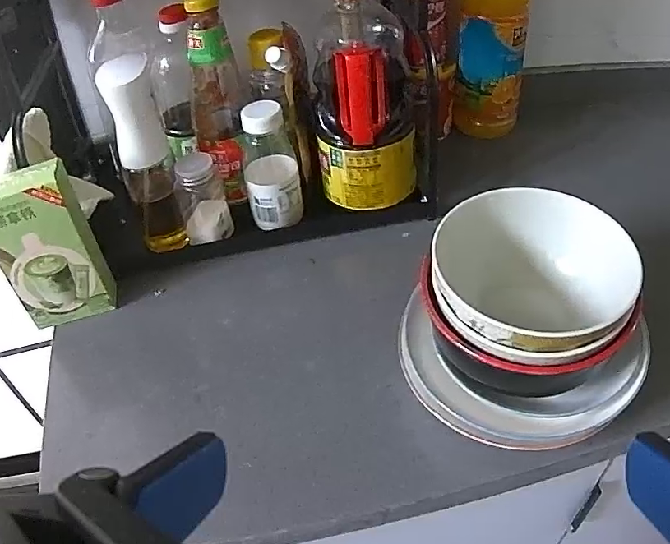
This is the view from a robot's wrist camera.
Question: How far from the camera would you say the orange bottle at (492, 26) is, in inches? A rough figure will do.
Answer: 25 in or so.

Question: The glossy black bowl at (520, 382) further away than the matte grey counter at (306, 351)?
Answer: No

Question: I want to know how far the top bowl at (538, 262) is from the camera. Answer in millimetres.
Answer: It's roughly 486 mm from the lens.

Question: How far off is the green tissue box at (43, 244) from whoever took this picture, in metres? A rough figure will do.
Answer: The depth is 0.52 m.

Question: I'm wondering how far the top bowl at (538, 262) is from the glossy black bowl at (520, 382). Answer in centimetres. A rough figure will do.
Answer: They're about 12 cm apart.

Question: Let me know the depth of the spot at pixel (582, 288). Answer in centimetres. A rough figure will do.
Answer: I'd say 46 cm.

